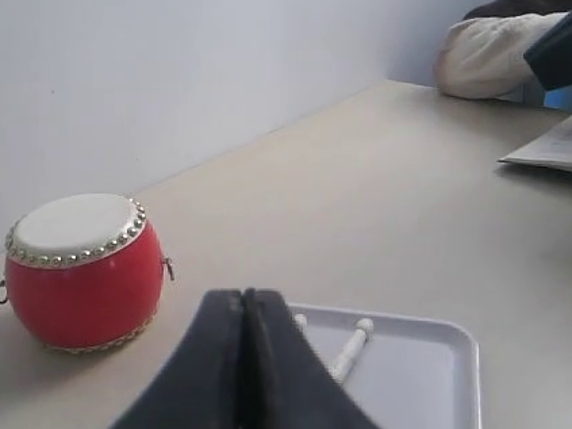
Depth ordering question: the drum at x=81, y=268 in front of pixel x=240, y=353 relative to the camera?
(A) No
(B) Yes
A
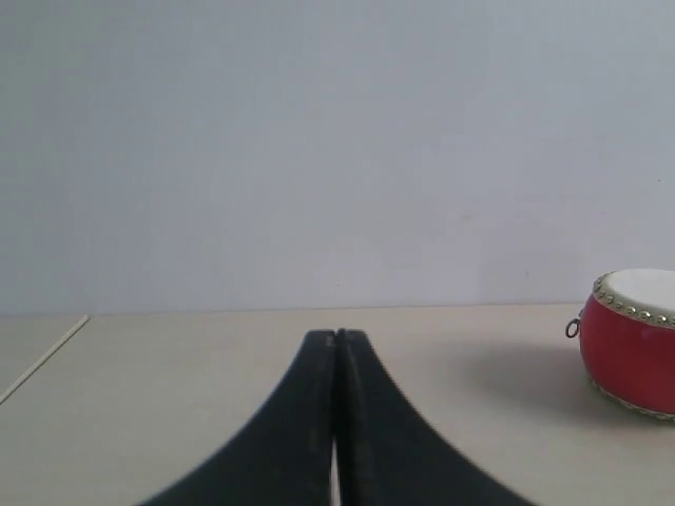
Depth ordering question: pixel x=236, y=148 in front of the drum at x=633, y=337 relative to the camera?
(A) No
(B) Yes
A
